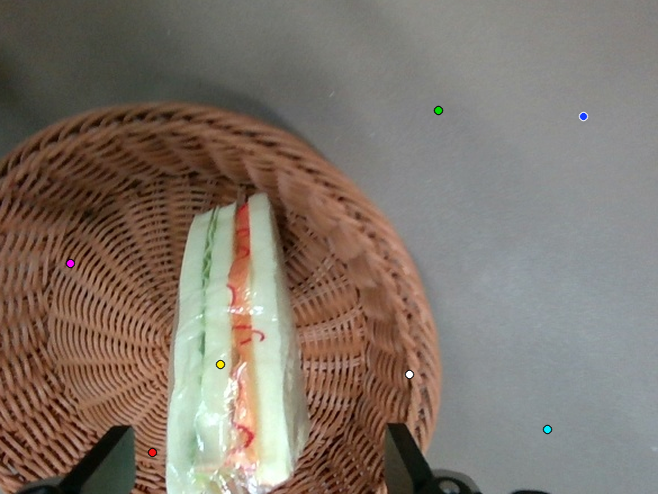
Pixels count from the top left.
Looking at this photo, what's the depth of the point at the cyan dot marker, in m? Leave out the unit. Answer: 0.285
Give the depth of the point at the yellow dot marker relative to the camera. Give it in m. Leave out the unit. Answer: 0.182
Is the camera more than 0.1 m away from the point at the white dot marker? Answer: yes
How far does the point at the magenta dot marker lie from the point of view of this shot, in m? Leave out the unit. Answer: 0.272
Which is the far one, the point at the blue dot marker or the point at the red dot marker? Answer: point at the red dot marker
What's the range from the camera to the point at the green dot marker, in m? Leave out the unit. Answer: 0.257
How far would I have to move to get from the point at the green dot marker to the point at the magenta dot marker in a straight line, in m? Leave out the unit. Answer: 0.246
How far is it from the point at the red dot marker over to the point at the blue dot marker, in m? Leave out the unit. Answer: 0.347
